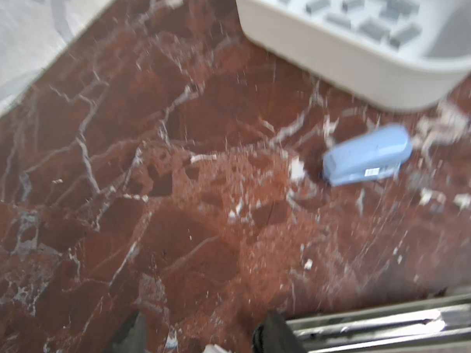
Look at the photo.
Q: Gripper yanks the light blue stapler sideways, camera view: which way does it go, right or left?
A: left
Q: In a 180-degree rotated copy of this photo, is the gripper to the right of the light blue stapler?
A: yes
